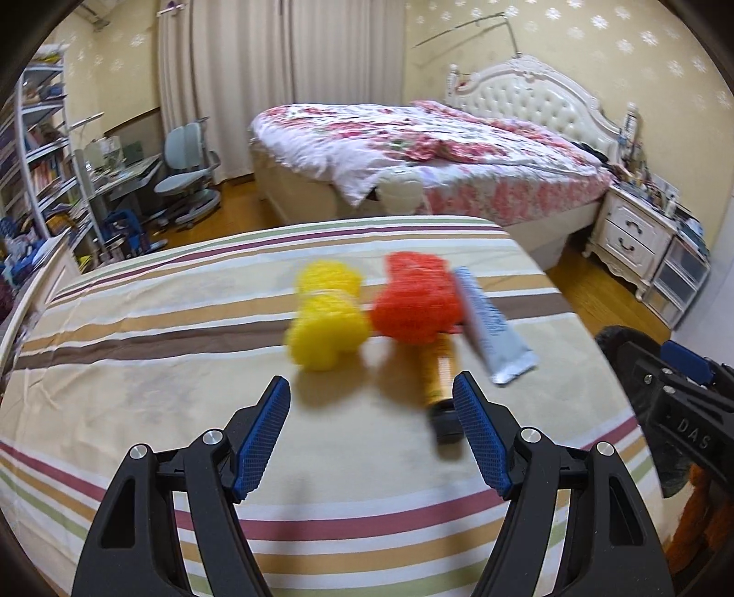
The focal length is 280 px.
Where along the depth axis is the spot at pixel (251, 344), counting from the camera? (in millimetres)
~201 mm.

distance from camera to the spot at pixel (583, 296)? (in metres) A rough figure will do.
~1.20 m.

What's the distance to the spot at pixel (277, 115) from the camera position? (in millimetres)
~1347 mm.

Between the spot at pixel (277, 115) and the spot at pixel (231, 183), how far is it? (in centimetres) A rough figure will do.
~128 cm.

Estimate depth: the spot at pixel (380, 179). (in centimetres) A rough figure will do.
~51 cm.

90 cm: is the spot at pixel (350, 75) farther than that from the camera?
Yes.

